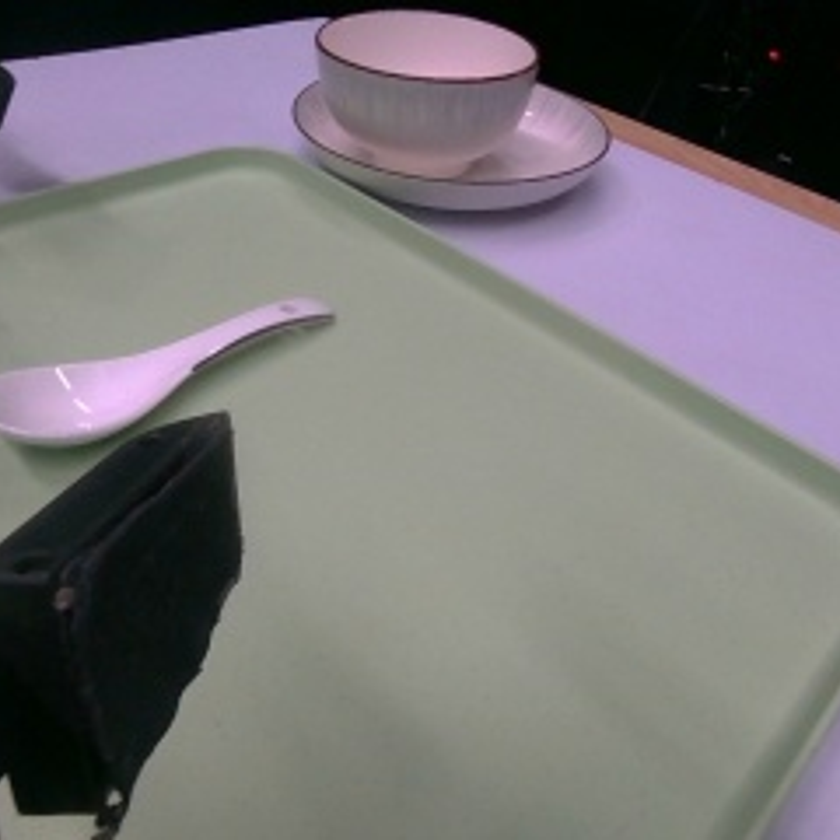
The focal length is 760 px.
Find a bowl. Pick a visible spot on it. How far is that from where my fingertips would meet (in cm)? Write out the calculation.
Where the fingertips would meet: at (534, 463), depth ≈ 11.2 cm
Bowl: at (442, 89), depth ≈ 35.4 cm
Forward = object depth − fingertip depth = 35.4 − 11.2 = 24.2 cm
Right of the fingertips ≈ -2.4 cm
Down from the fingertips ≈ -16.0 cm
Total distance = √(forward² + right² + down²) = √(24.2² + (-2.4)² + (-16.0)²) = 29.1 cm
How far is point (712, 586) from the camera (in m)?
0.23
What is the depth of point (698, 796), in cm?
18.4
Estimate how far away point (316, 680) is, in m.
0.20
